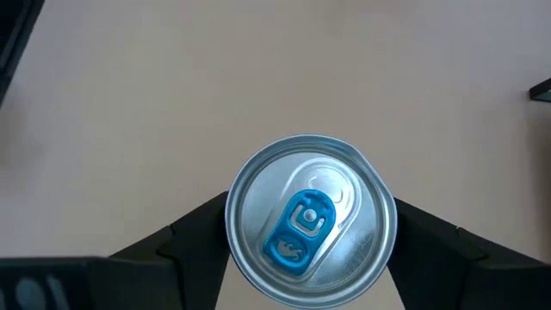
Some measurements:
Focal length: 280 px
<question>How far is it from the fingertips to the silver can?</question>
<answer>approximately 2.7 centimeters</answer>
